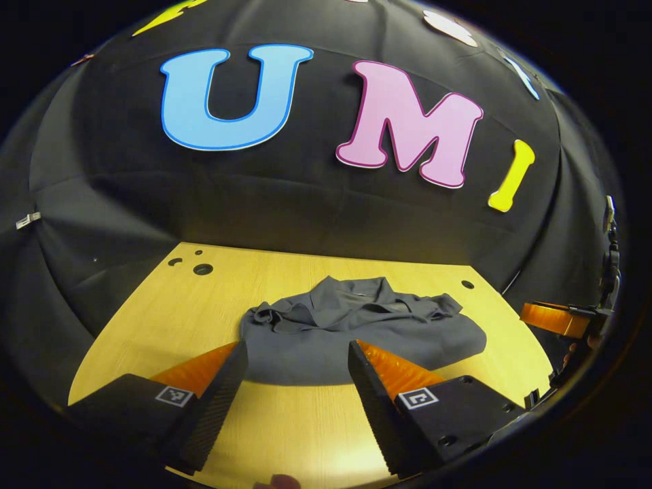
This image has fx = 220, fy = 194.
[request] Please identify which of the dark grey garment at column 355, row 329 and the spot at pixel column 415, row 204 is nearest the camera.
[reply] The dark grey garment at column 355, row 329
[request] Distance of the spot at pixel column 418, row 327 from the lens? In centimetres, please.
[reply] 41.5 cm
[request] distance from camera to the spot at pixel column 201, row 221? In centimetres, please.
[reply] 49.7 cm
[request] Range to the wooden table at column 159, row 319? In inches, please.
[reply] 12.8 in
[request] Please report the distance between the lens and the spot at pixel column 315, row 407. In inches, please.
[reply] 9.4 in
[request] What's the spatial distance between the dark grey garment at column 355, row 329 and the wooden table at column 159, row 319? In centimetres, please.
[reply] 41.4 cm
